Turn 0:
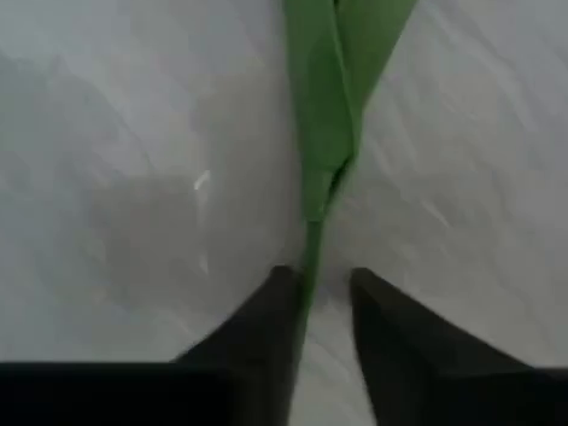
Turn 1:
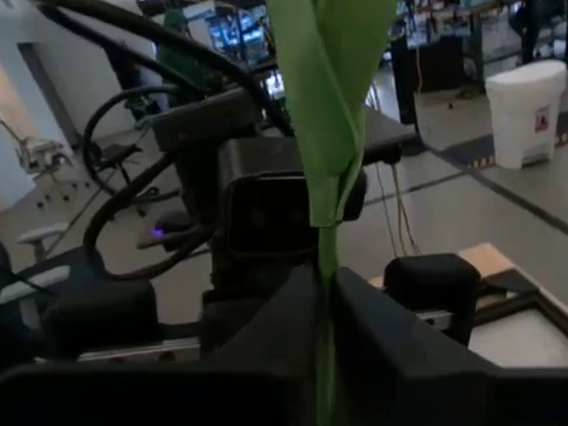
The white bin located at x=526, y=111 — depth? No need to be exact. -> Seen from the camera, the white bin located at x=526, y=111 lies at a depth of 2.54 metres.
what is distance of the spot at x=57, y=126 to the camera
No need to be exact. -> The distance between the camera and the spot at x=57, y=126 comes out to 5.15 metres.
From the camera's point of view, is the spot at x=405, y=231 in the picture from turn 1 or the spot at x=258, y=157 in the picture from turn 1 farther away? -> Of the spot at x=258, y=157 in the picture from turn 1 and the spot at x=405, y=231 in the picture from turn 1, the one with the larger depth is the spot at x=405, y=231 in the picture from turn 1.
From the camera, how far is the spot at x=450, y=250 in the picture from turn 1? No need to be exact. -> The camera is separated from the spot at x=450, y=250 in the picture from turn 1 by 2.16 metres.
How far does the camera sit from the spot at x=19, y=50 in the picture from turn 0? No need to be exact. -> The photo places the spot at x=19, y=50 in the picture from turn 0 at a depth of 0.09 metres.
